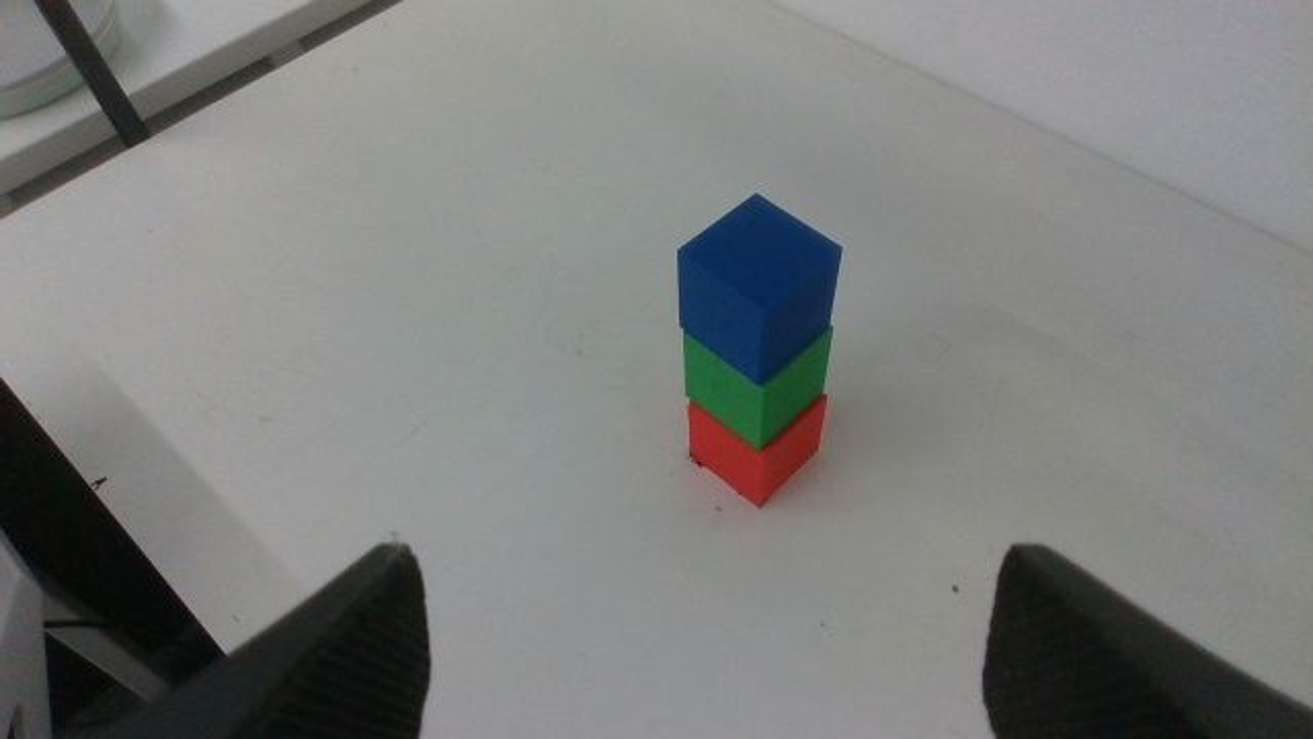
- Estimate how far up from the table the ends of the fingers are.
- 31.1 cm.
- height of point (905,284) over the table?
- 0.0 cm.
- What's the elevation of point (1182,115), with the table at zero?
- 6.0 cm.
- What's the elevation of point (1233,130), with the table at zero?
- 6.4 cm.
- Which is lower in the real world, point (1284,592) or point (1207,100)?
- Point (1284,592).
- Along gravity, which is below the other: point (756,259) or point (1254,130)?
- Point (1254,130).
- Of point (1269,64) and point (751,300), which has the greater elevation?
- Point (751,300).
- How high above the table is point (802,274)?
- 15.1 cm.
